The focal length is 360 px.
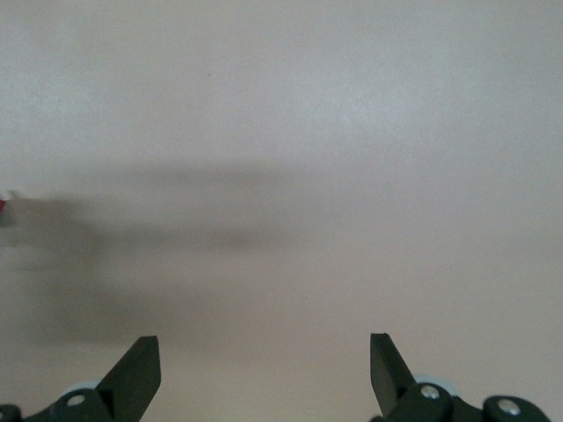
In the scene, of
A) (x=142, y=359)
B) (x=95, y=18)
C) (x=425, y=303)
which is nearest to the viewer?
(x=142, y=359)

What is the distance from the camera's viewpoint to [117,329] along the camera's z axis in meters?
0.618

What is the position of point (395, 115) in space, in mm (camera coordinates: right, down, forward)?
(167, -139, 518)

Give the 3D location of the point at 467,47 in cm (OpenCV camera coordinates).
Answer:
(26.2, -22.9, 49.3)

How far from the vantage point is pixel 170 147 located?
1.791 feet

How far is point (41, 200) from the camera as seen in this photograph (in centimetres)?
57.4

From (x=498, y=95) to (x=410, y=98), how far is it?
126 mm

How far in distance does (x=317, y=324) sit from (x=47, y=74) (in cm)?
56.6

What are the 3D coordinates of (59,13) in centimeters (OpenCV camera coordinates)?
(-31.6, -28.2, 51.2)

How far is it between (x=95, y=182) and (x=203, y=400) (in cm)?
41.8

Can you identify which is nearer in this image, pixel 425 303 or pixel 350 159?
pixel 350 159

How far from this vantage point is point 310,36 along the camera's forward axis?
50.1 cm

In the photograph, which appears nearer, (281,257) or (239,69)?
(239,69)

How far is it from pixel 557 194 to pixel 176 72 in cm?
59.7

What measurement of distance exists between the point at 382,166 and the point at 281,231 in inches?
7.23

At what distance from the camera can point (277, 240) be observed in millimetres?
569

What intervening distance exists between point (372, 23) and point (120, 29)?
0.358m

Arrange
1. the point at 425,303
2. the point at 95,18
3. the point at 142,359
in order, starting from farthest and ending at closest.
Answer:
the point at 425,303, the point at 95,18, the point at 142,359

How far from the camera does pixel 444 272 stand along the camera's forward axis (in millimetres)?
566

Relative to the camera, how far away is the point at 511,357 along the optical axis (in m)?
0.592

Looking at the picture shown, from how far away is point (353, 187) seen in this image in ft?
1.788

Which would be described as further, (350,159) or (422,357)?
(422,357)

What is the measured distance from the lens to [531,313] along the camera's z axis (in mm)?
573
